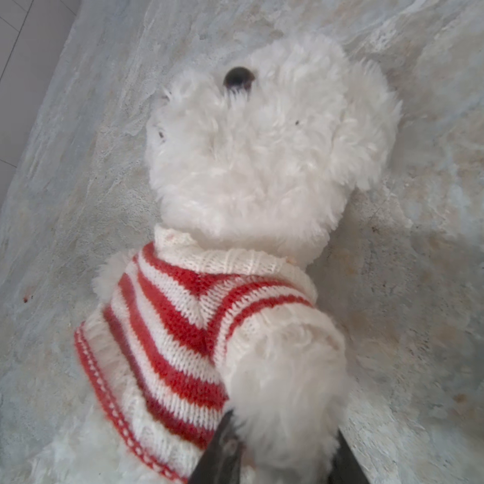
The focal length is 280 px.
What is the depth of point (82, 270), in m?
0.317
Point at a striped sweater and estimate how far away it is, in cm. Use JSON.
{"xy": [161, 344], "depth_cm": 11.1}
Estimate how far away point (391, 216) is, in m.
0.173
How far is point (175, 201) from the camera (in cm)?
13.1
